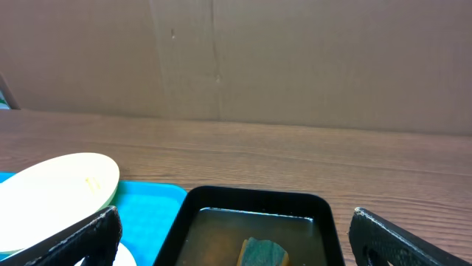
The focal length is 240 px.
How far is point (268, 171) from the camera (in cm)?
43.2
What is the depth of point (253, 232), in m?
0.31
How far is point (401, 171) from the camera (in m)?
0.42
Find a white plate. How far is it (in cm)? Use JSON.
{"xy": [57, 191], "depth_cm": 37.9}
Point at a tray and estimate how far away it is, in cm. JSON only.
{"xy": [226, 214], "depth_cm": 34.1}
